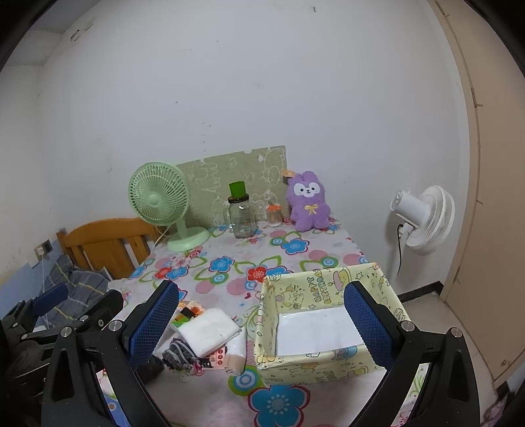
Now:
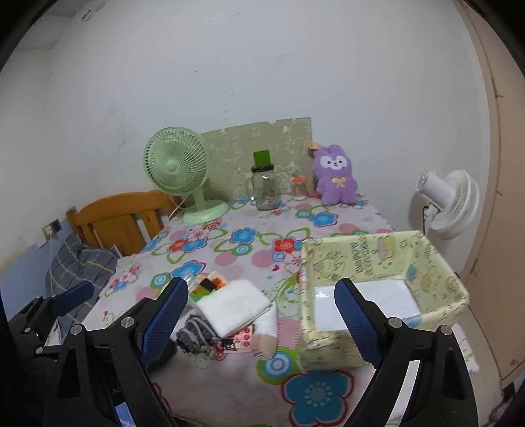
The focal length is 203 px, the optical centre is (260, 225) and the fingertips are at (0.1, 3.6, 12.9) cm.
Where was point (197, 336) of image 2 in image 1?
[179, 356]
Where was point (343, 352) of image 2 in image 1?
[292, 372]
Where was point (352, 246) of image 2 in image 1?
[309, 280]
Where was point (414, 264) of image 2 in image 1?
[370, 293]
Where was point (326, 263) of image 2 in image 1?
[286, 295]
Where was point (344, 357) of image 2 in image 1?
[294, 376]
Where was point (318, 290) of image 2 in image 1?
[282, 316]
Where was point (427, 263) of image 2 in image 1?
[380, 294]
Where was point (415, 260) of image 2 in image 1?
[371, 290]
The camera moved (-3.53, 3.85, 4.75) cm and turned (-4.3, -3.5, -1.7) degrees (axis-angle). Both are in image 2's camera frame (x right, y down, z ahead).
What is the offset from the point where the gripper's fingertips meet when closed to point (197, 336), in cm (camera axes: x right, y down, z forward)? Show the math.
In image 1: (179, 356)
Lens distortion: too large to triangulate
Depth ≈ 23.2 cm
Right of the camera ≈ -8.5 cm
Down from the camera ≈ 14.9 cm
From the fingertips = (right, down, depth) - fingertips = (-8.5, 14.9, 23.2) - (0.1, 3.6, 12.9) = (-8.6, 11.3, 10.3) cm
Between the fingers? no
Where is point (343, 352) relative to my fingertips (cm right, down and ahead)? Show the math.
In image 1: (292, 372)
Lens distortion: too large to triangulate
Depth ≈ 15.3 cm
Right of the camera ≈ 7.9 cm
Down from the camera ≈ 12.1 cm
From the fingertips = (right, down, depth) - fingertips = (7.9, 12.1, 15.3) - (0.1, 3.6, 12.9) = (7.8, 8.5, 2.4) cm
Between the fingers? no
